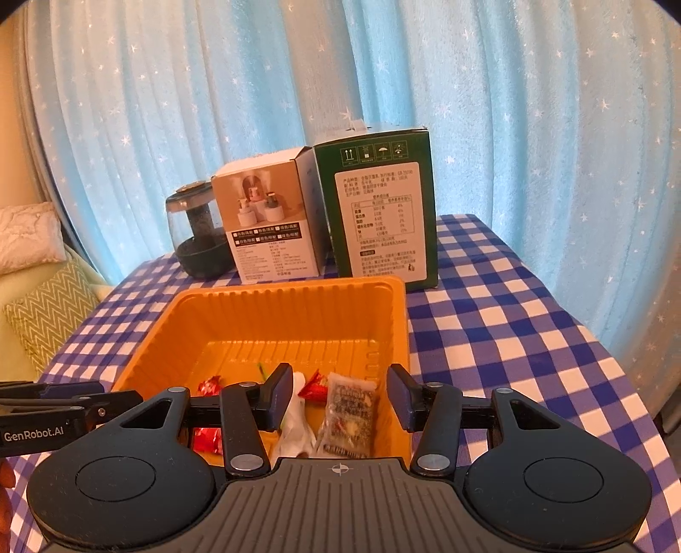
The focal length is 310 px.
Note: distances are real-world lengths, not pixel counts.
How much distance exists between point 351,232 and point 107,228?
1.165 metres

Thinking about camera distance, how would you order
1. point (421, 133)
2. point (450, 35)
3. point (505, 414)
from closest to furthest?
point (505, 414)
point (421, 133)
point (450, 35)

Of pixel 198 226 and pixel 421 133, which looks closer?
pixel 421 133

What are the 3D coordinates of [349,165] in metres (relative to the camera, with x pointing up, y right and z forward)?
(0.138, 0.011, 0.321)

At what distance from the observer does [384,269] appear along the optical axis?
15.34 inches

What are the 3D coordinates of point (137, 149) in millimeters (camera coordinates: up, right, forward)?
(444, -615, 755)

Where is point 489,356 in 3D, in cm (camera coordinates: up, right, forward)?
(-6.2, 15.2, 29.4)

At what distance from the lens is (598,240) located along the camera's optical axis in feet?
1.787

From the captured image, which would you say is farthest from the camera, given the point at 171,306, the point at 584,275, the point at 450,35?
the point at 584,275

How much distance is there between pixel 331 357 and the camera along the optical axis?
0.332 metres

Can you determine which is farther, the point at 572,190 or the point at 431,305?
the point at 572,190

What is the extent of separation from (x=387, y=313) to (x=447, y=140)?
428mm

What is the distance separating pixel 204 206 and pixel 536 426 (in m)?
0.548

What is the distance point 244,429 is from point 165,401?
29mm

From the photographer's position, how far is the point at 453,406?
0.080 metres

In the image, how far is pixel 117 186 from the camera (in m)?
0.891

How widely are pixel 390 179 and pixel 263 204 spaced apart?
0.632 ft

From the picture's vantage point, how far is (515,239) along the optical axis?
0.667 m

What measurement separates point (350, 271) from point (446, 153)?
36.0cm

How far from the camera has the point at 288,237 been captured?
1.494 feet

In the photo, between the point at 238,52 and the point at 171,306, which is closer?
the point at 171,306

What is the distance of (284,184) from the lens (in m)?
0.413

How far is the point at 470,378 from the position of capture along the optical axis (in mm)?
278
